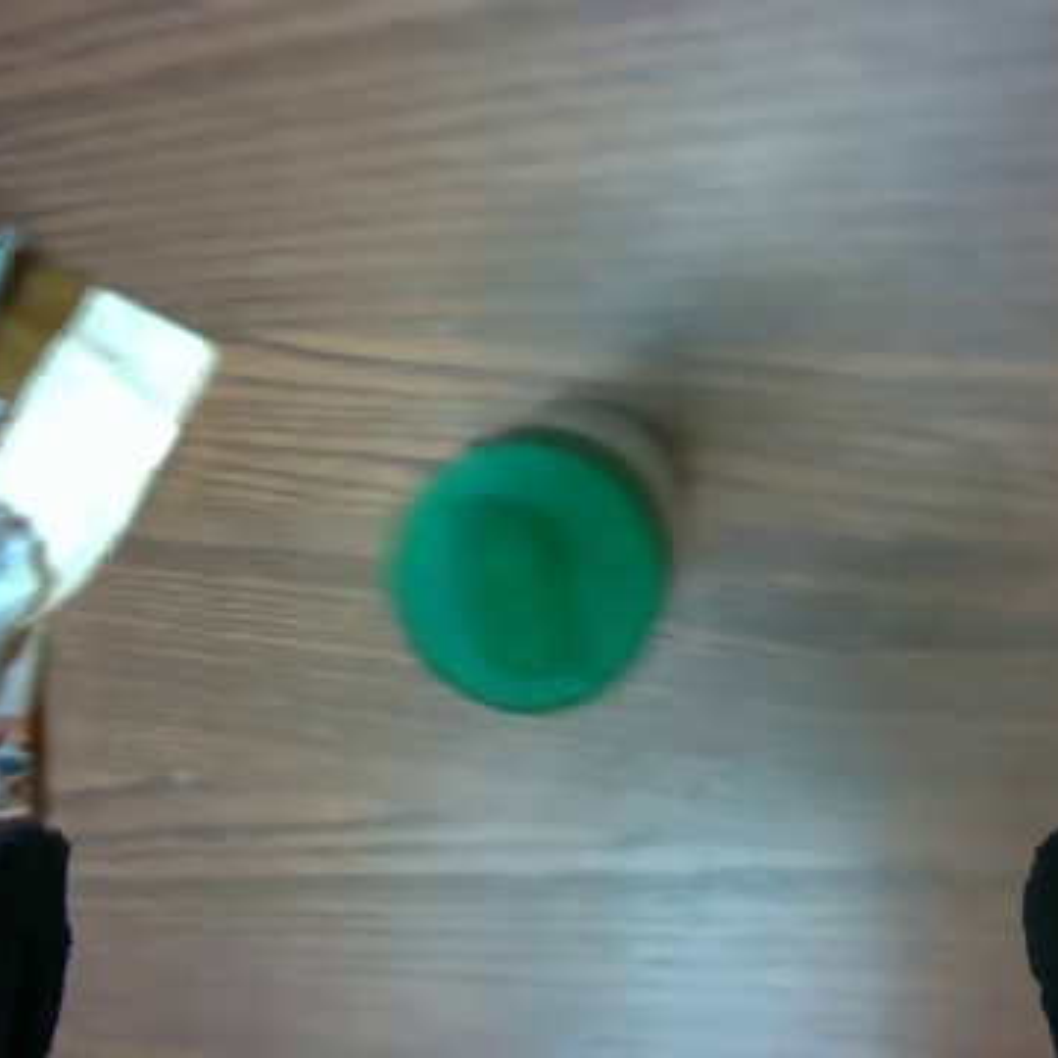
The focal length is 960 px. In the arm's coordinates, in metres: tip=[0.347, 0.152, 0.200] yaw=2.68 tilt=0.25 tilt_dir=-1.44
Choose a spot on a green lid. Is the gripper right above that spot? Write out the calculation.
Green lid: at (530, 548)
Going straight down, the gripper lands at: (650, 561)
Gap right in the picture ≈ -0.027 m
Gap up in the picture ≈ 0.002 m
Picture right, in the arm's axes = (cos(yaw), sin(yaw)) = (cos(2.68), sin(2.68)) = (-0.895, 0.445)
Picture up, in the arm's axes = (-sin(yaw), cos(yaw)) = (-0.445, -0.895)
Move = gap right × picture right + gap up × picture up = -0.027 × (-0.895, 0.445) + 0.002 × (-0.445, -0.895) = (0.023, -0.014) m
Goal = tip + move = (0.347, 0.152) + (0.023, -0.014) = (0.370, 0.138) m
Length of the move = √(0.023² + (-0.014)²) = 0.027 m
Lined up (within 0.02 m)? 0.027 ≥ 0.02, so no
